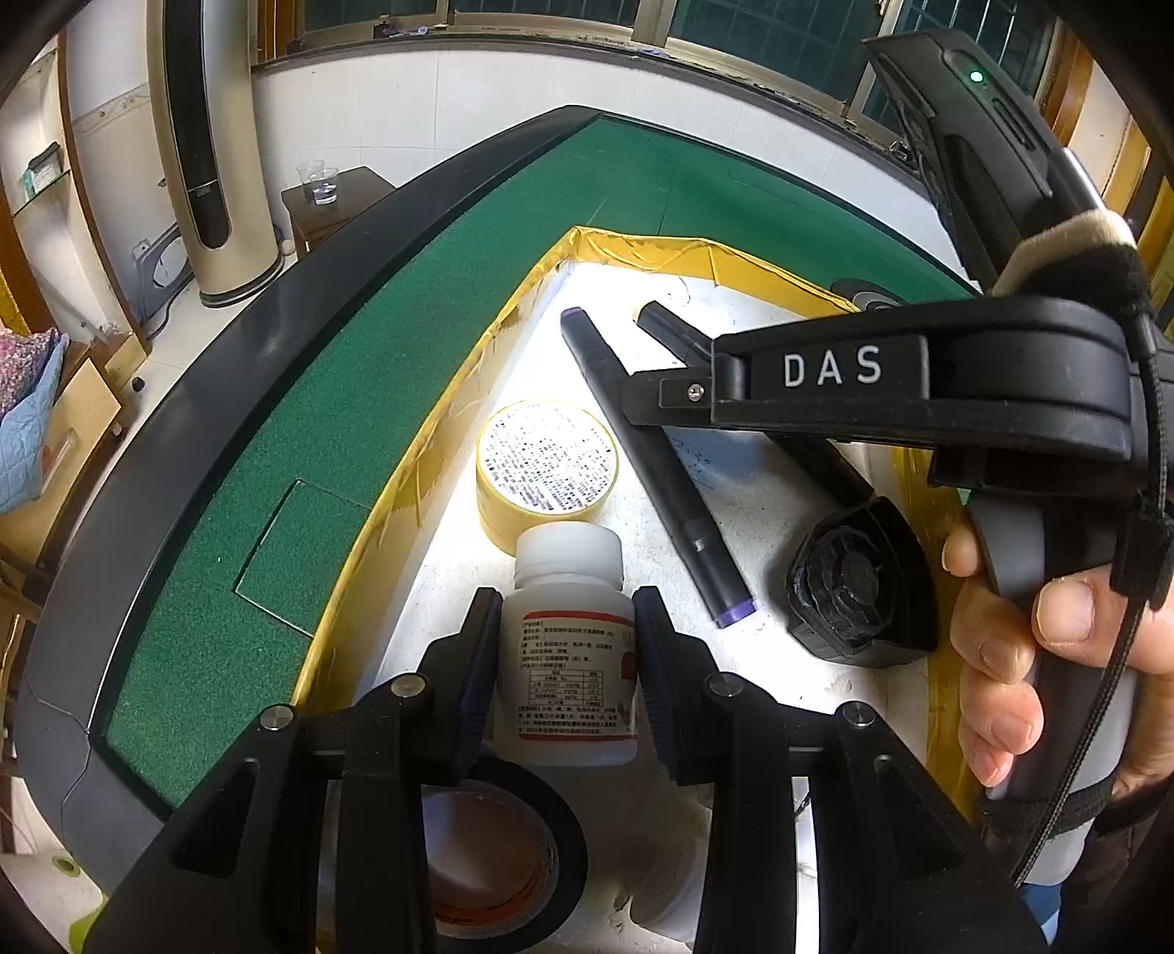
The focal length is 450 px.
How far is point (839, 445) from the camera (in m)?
0.191
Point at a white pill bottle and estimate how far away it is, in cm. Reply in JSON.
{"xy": [566, 646], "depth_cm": 9.5}
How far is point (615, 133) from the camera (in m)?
0.451
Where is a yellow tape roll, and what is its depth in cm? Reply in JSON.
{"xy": [547, 463], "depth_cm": 12.2}
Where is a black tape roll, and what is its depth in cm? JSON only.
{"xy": [514, 867], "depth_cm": 8.3}
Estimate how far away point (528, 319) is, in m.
0.186
